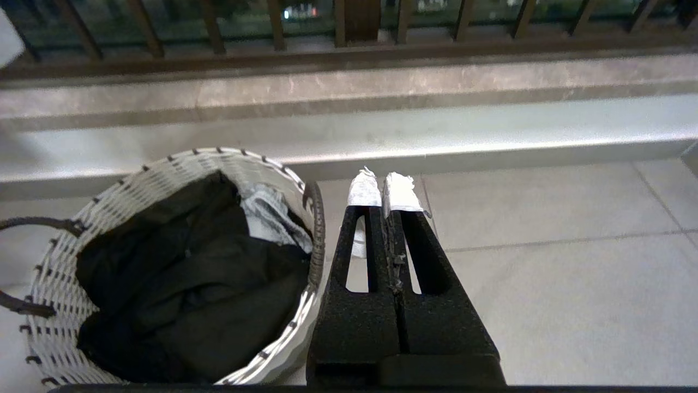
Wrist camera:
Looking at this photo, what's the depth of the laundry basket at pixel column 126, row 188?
578 mm
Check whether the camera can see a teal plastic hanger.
no
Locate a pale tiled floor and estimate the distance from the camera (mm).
column 546, row 246, 868 mm
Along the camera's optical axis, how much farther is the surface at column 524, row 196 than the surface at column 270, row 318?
522 mm
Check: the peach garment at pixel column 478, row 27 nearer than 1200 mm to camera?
not in this picture
